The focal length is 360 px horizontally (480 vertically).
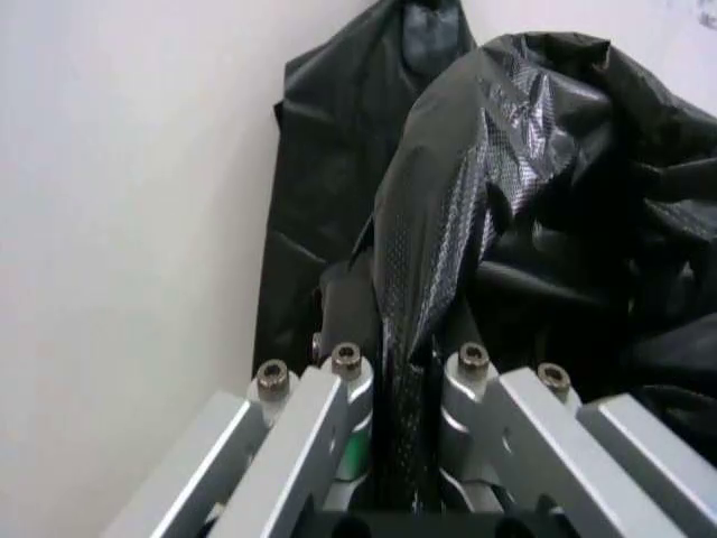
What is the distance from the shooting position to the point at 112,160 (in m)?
0.330

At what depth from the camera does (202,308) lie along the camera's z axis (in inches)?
15.41

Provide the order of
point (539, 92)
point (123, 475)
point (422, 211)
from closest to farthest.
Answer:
point (422, 211) < point (539, 92) < point (123, 475)

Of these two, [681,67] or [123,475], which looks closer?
[123,475]

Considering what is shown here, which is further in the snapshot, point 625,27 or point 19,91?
point 625,27

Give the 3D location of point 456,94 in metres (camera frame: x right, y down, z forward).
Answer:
(0.033, -0.044, 0.120)

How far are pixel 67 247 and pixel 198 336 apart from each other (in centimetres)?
13.4

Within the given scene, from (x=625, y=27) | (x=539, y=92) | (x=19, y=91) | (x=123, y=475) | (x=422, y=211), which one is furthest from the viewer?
(x=625, y=27)

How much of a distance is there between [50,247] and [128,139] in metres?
0.101

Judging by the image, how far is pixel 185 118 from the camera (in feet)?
1.130

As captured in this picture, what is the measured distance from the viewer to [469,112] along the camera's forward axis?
0.372 feet

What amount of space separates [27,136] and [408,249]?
0.362 meters

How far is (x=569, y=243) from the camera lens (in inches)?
6.26

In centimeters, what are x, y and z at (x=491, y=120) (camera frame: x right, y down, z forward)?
(4.2, -3.5, 11.4)

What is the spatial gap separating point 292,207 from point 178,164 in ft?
0.381

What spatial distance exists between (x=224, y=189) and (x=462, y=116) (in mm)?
310

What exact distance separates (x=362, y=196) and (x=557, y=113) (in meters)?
0.256

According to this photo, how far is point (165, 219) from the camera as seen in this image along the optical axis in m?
0.358

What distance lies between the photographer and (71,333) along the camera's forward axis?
1.144 feet

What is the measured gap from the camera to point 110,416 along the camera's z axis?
381 millimetres

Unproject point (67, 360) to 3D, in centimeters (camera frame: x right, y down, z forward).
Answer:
(-28.4, 6.6, 35.3)

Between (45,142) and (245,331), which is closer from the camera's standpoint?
(45,142)

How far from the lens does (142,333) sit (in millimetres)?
374
